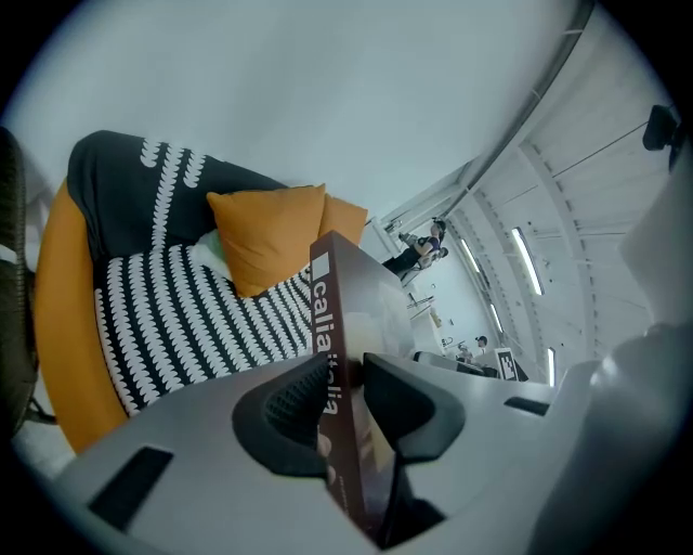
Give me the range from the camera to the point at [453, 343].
about 18.3 feet
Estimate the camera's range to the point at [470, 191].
about 8.8 feet
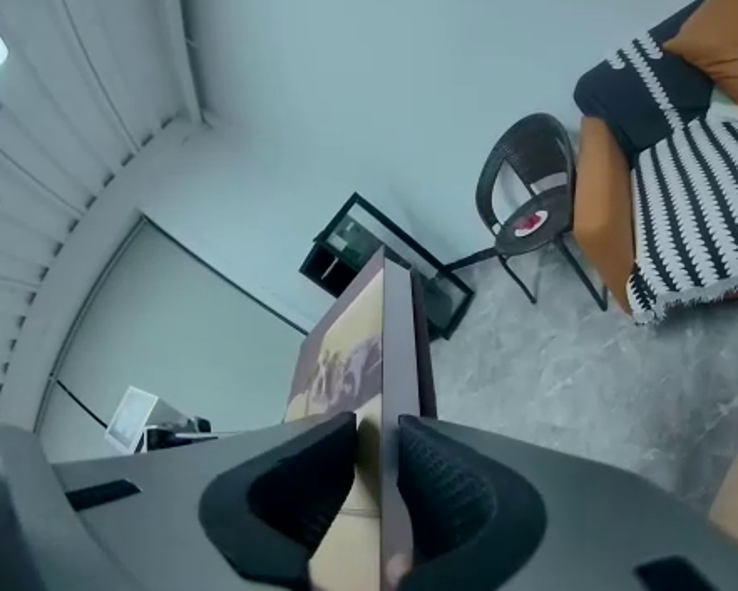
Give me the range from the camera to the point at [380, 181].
about 5.4 feet
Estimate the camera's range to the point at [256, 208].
about 6.7 feet
